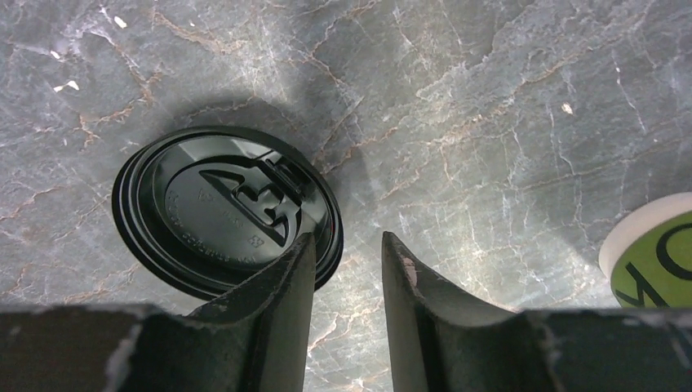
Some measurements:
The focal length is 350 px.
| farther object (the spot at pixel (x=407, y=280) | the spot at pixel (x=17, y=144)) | The spot at pixel (x=17, y=144) |
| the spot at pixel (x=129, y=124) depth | 5 in |
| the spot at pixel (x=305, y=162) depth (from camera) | 6 in |
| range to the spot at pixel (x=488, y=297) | 8 in |
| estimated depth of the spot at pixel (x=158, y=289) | 7 in |
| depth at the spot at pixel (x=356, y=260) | 7 in |
